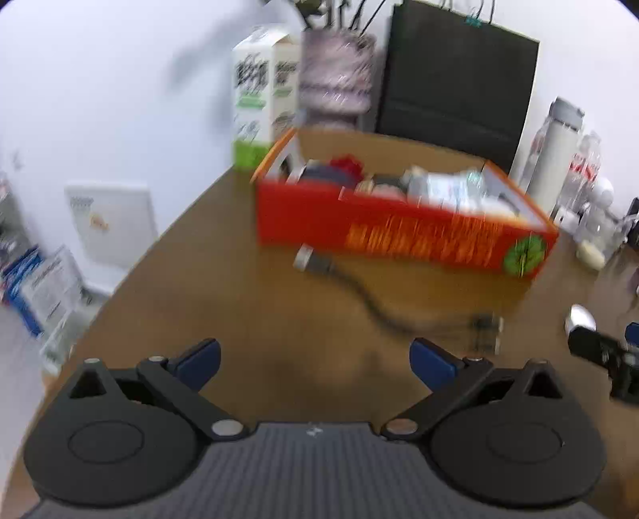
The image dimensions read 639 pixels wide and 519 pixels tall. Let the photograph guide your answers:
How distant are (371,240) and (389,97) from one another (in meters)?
0.289

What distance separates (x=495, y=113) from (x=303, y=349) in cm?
47.3

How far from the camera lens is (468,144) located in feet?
1.403

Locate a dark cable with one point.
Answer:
(371, 307)

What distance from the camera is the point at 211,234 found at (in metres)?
0.295

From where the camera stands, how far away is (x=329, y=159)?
43.1cm

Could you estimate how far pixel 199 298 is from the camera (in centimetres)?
22.5

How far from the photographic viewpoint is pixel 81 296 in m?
1.044

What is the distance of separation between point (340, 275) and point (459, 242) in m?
0.119

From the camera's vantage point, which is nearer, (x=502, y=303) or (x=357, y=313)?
(x=357, y=313)

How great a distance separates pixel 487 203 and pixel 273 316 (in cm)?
29.2

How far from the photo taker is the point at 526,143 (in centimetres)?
48.6

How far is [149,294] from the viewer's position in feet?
0.732

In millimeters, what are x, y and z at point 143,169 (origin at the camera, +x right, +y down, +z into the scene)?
(-464, -264, 675)

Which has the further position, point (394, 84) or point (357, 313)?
point (394, 84)

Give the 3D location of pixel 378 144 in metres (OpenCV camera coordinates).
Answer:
(0.093, -0.183, 0.412)

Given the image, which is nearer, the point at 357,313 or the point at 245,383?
the point at 245,383

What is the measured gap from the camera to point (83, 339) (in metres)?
0.176
